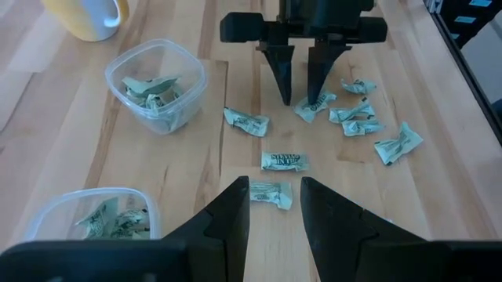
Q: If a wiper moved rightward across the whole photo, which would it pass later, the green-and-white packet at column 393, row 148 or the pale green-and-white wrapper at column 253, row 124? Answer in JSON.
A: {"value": "the green-and-white packet"}
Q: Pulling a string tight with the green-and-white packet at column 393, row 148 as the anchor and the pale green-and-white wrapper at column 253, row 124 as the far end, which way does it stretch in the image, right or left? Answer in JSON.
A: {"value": "left"}
